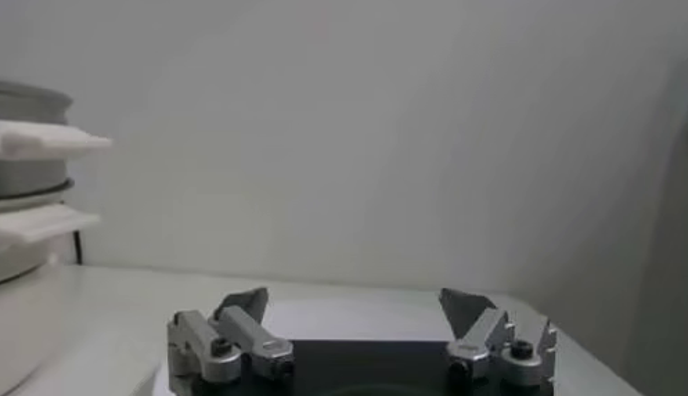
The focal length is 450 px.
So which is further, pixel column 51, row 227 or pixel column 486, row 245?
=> pixel column 486, row 245
